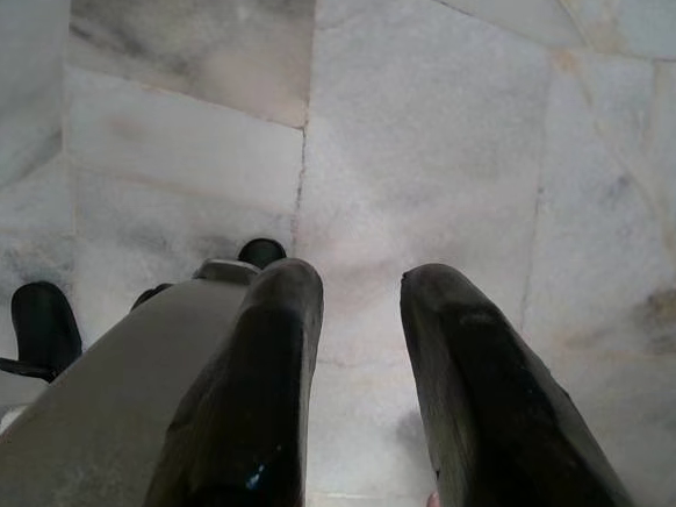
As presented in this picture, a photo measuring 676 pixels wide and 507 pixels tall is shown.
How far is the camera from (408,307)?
0.095 metres

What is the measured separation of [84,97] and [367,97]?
37.0 cm

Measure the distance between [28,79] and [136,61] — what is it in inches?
5.51

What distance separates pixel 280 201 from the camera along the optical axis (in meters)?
0.632

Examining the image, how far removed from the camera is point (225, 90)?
62.0 centimetres

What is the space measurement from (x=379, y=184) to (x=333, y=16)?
227mm

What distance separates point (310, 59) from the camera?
62.1 centimetres

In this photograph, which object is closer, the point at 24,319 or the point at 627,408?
the point at 24,319

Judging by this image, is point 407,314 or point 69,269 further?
point 69,269

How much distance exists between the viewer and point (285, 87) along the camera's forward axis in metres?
0.622

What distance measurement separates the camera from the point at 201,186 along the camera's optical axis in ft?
2.059

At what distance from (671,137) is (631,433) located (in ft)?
1.400

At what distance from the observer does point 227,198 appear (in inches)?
24.80

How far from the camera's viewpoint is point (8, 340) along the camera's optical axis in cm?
63.5

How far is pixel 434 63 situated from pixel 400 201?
19.1 centimetres

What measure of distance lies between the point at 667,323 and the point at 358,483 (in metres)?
0.498

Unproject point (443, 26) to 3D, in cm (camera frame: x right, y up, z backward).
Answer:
(14.1, 30.4, -62.4)

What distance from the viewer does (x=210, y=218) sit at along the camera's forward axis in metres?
0.631

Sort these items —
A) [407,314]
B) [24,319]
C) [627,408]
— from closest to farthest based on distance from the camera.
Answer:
[407,314], [24,319], [627,408]

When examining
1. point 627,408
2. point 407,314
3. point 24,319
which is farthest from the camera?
point 627,408

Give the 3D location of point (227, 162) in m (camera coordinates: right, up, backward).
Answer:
(-0.147, 0.121, -0.627)

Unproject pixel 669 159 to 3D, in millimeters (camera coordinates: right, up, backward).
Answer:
(466, 131, -650)
